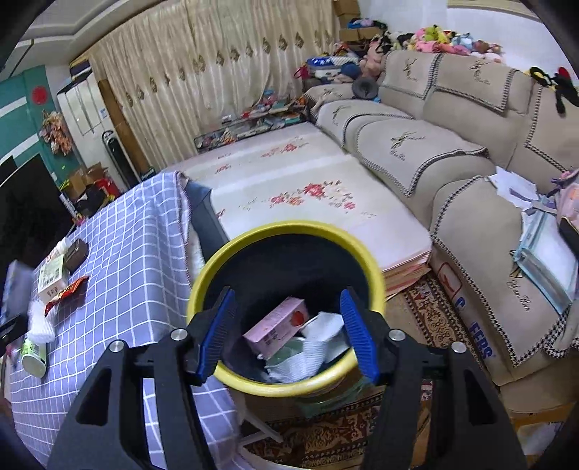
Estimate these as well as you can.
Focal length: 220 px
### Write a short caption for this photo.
A gripper poised over a round bin in a busy living room.

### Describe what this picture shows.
A black gripper reaches toward a round bin holding a box and crumpled material, in a cluttered living room with a checked tablecloth on the left and a beige sofa on the right.

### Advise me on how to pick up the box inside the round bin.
Reach in from above and grip the box gently by its opposite sides, keeping the fingers clear of the rim.

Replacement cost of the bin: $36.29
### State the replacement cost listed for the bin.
The bin's listed replacement cost is $36.29.

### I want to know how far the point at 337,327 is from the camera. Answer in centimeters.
Approximately 33.1 centimetres.

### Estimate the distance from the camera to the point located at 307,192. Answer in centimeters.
Maybe 119.6 centimetres.

